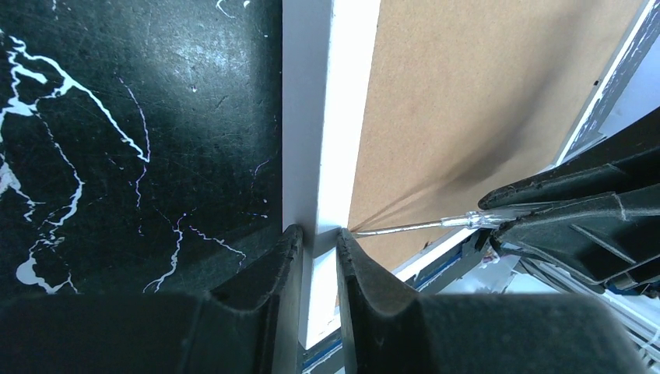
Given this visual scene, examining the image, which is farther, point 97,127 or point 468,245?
point 468,245

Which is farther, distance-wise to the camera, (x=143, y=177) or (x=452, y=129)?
(x=452, y=129)

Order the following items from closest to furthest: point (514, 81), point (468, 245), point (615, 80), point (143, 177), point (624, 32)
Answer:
point (143, 177) < point (514, 81) < point (624, 32) < point (468, 245) < point (615, 80)

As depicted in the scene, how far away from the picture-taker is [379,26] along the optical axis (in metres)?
0.108

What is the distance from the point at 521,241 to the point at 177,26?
0.185 meters

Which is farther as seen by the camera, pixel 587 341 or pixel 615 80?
pixel 615 80

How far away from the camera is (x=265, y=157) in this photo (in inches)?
5.25

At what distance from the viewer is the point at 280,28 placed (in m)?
0.109

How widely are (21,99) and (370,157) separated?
0.112 metres

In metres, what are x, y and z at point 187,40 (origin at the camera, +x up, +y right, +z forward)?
(0.042, -0.038, 0.094)

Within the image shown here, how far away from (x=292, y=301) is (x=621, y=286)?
0.210 metres

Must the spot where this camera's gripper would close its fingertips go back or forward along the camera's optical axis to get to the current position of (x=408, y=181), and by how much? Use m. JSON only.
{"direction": "forward", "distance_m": 0.027}

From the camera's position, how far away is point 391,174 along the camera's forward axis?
162 mm

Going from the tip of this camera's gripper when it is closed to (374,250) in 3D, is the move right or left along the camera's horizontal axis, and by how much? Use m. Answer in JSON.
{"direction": "right", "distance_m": 0.032}

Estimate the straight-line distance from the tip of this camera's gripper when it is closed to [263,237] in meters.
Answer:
0.028

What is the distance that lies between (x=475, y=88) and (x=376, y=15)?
0.090 meters

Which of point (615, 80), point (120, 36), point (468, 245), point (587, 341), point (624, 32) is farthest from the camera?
point (615, 80)

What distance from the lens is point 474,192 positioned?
9.76 inches

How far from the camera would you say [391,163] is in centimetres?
15.6

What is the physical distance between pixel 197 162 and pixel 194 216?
0.023m

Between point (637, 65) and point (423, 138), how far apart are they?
0.513 m

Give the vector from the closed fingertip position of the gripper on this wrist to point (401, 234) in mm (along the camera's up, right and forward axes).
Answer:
(-9, 49, 56)

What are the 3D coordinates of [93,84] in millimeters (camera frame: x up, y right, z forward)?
(27, -59, 85)

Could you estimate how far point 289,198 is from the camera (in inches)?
5.60

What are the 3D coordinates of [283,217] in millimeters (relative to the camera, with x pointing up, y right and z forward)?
(-12, -18, 153)

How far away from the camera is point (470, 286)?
51.6cm

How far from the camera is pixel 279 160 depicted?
0.139 metres
